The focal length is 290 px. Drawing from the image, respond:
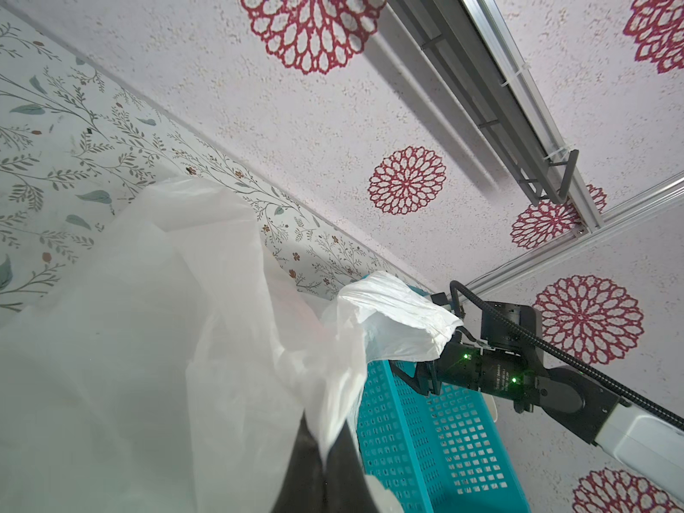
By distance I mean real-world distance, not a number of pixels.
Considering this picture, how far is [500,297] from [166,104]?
955mm

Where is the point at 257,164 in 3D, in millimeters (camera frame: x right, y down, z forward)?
(-178, -178, 581)

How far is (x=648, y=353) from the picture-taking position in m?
0.64

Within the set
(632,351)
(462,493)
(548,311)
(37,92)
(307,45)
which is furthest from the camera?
(548,311)

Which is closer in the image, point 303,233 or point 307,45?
point 307,45

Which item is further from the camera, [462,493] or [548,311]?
[548,311]

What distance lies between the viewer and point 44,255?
0.25 meters

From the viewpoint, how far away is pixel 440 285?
0.95m

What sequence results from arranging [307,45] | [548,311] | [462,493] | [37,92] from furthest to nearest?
[548,311], [462,493], [307,45], [37,92]

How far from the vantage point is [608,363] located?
0.67m

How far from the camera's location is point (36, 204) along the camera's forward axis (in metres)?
0.27

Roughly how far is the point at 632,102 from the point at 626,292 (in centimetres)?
39.3

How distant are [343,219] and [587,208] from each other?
577mm

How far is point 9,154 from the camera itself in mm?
272

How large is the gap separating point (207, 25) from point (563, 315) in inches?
37.89

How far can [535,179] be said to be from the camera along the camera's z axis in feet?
1.69

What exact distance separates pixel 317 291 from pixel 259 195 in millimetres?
200

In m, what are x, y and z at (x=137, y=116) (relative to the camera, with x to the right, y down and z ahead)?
(-0.308, -0.196, 0.410)

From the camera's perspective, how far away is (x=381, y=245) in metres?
0.79

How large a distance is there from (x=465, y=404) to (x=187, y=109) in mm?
707

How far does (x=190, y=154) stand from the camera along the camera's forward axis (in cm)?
45.0

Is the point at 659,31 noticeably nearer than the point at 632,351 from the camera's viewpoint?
Yes

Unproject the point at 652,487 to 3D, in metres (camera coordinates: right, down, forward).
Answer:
(0.583, 0.406, 0.573)
